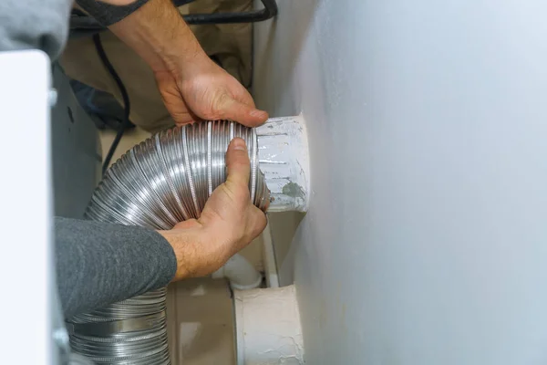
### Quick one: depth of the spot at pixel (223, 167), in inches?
roughly 29.1 inches

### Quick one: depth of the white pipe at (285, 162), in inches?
roughly 29.6 inches

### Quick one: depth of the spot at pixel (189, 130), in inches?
roughly 29.7 inches

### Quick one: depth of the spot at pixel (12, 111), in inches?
roughly 18.0 inches

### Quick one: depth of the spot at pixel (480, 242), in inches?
roughly 17.2 inches

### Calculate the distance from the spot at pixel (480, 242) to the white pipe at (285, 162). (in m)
roughly 0.342 metres

